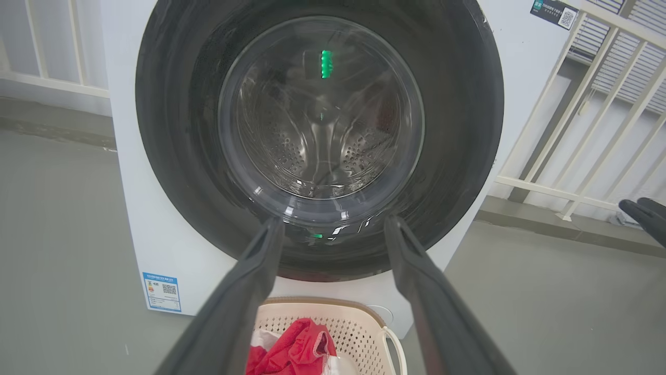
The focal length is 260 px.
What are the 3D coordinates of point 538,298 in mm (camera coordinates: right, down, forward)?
(764, 363, 927)

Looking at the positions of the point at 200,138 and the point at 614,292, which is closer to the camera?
the point at 200,138

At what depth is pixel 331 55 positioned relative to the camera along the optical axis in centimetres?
34.0

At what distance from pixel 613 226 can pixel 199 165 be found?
237.2 cm

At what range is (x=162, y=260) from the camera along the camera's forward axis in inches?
19.01

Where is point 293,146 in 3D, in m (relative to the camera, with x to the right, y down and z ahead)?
(-0.069, -0.091, 0.422)

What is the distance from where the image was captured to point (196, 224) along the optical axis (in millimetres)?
408

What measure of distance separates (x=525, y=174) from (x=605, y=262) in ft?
2.046

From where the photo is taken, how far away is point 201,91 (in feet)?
1.106

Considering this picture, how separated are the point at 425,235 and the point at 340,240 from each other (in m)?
0.142

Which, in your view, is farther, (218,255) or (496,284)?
(496,284)

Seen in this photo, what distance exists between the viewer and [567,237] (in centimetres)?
146.6

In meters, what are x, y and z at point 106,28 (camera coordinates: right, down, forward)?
(-0.292, -0.223, 0.304)

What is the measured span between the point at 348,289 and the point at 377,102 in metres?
0.368

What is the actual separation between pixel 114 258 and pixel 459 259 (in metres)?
1.181

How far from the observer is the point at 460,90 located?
323mm

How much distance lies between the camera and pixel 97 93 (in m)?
1.169

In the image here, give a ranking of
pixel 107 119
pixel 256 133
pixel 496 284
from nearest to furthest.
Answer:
pixel 256 133, pixel 496 284, pixel 107 119

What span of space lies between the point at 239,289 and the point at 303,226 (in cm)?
38.0

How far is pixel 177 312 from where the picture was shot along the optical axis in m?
0.557

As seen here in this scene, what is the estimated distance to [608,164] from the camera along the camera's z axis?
4.690 feet

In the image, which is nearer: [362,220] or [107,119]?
[362,220]

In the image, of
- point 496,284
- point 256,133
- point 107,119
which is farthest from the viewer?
point 107,119
